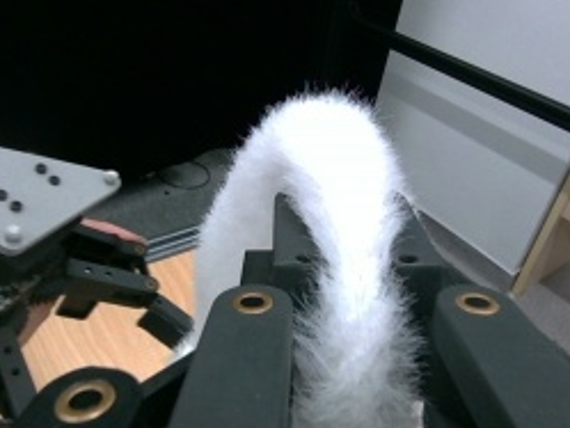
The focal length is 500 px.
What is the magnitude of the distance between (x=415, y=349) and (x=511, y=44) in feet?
4.75

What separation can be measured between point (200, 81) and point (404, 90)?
2.283ft

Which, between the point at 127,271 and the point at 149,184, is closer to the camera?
the point at 127,271

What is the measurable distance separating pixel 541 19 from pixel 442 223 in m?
0.73

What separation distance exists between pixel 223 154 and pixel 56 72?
0.76 meters

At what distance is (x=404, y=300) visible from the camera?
0.08 m

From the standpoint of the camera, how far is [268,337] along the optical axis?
6.4cm

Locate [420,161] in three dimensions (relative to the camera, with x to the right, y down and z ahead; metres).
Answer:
(0.473, -0.184, 1.725)

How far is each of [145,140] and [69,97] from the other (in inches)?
11.65

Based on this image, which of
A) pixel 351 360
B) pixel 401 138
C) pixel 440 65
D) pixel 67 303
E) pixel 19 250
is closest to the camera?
pixel 351 360

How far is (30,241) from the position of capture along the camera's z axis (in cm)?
18.1

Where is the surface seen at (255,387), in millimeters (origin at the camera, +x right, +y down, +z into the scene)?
(-3, 19, 56)

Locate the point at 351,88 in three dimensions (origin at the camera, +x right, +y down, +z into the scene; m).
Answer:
(0.206, -0.390, 1.523)

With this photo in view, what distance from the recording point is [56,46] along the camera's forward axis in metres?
1.31

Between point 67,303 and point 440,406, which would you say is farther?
point 67,303

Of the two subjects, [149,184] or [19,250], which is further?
[149,184]

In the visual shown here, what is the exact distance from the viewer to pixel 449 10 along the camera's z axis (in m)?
1.43

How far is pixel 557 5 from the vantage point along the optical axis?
1.19 metres

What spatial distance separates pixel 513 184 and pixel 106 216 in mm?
1293

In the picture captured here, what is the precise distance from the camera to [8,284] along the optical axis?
0.677 feet

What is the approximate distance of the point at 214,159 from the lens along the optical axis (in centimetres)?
203.0

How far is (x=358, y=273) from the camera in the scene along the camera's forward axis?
0.09m

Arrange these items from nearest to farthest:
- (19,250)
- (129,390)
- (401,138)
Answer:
(129,390), (19,250), (401,138)
